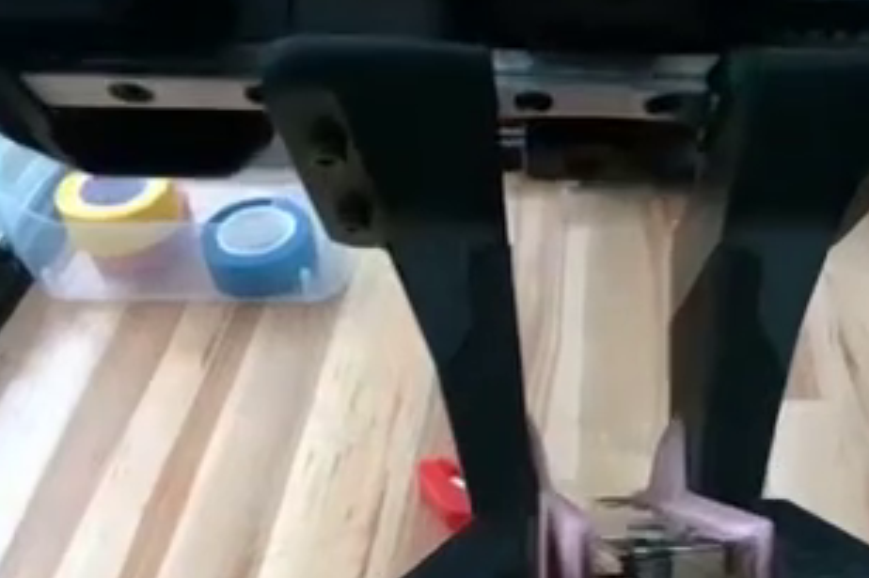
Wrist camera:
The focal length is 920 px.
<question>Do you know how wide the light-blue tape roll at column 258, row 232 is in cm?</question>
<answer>It measures about 5.9 centimetres.</answer>
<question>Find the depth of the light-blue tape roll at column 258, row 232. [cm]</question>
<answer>It's about 50.8 centimetres away.</answer>
